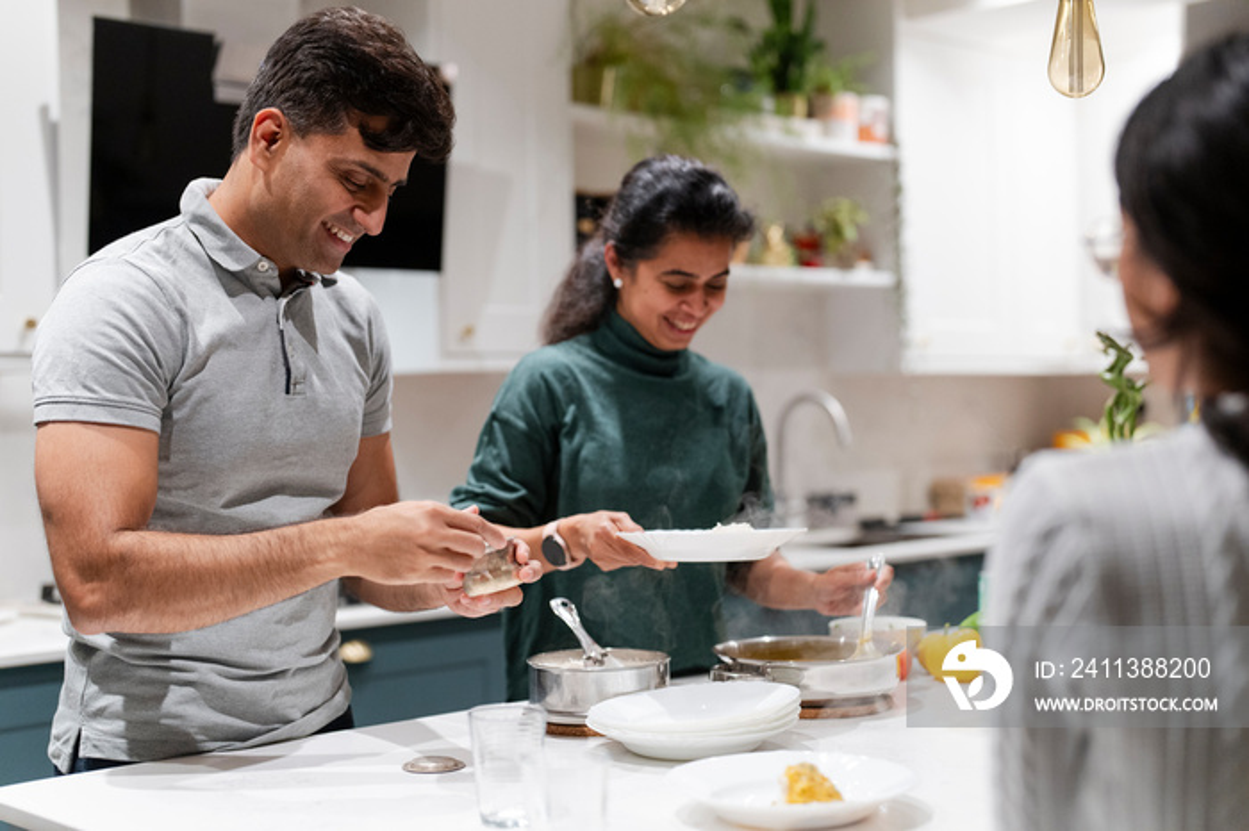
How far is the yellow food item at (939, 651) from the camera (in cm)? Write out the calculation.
Edges: (918, 644), (981, 644)
Real size ≈ 9.7 cm
Apparent size = 981 − 918 = 63 px
Focal length ≈ 1260 px
Depth = focal length × real size ÷ apparent size = 1260 × 9.7 ÷ 63 = 194.0 cm
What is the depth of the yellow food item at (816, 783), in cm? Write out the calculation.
Edges: (784, 794), (841, 794)
Real size ≈ 5.6 cm
Apparent size = 841 − 784 = 57 px
Depth = focal length × real size ÷ apparent size = 1260 × 5.6 ÷ 57 = 123.8 cm
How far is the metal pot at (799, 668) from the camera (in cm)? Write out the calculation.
Edges: (714, 667), (904, 667)
Real size ≈ 25.7 cm
Apparent size = 904 − 714 = 190 px
Depth = focal length × real size ÷ apparent size = 1260 × 25.7 ÷ 190 = 170.4 cm
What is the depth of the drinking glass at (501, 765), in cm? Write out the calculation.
Edges: (506, 702), (506, 828)
Real size ≈ 12.2 cm
Apparent size = 828 − 702 = 126 px
Depth = focal length × real size ÷ apparent size = 1260 × 12.2 ÷ 126 = 122.0 cm
